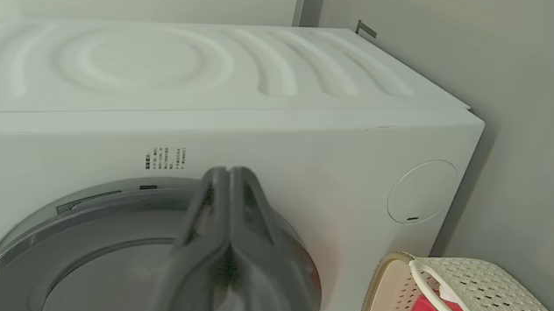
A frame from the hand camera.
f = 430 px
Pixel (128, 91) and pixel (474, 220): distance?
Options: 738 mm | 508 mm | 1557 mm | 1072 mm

508 mm

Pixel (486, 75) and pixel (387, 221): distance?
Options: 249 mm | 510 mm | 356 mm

249 mm

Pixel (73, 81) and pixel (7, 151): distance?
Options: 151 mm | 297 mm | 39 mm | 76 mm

151 mm

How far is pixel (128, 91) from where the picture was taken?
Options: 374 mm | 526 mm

526 mm

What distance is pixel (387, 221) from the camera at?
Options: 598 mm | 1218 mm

598 mm

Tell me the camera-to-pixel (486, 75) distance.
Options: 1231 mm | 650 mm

650 mm

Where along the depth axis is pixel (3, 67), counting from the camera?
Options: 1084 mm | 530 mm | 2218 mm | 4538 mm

530 mm

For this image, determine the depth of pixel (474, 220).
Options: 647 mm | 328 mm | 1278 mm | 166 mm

647 mm

